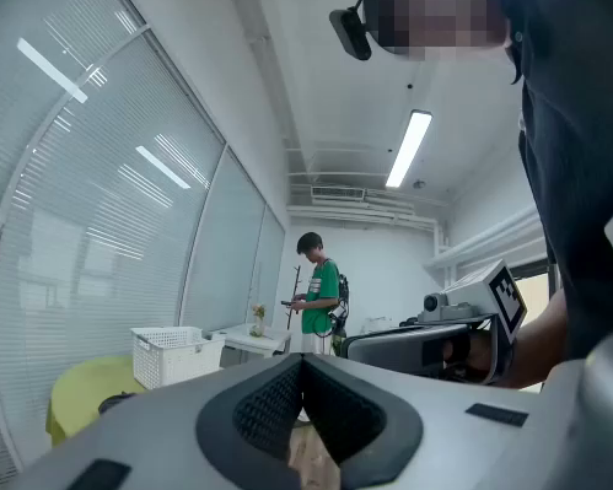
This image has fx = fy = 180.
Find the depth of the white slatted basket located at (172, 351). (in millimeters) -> 476 mm.
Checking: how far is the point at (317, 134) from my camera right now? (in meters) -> 2.556 m.
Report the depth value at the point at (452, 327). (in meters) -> 0.123 m.
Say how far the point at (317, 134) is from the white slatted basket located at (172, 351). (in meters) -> 2.942 m.
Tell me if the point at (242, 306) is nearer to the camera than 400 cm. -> Yep.
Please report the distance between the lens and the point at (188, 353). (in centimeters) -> 54.0 cm.
